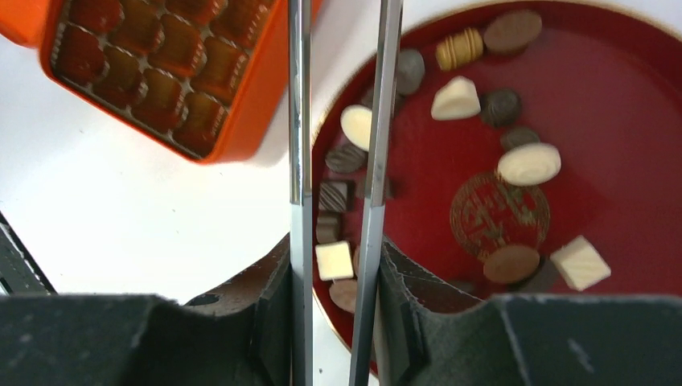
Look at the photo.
Which half of the photo should I crop off to keep the white block near (x=583, y=268), right or left?
=> Left
Measuring sideways from the white block near (x=583, y=268), which edge of the frame, left or right, could a ruler reach in the shortest distance?
=> Right
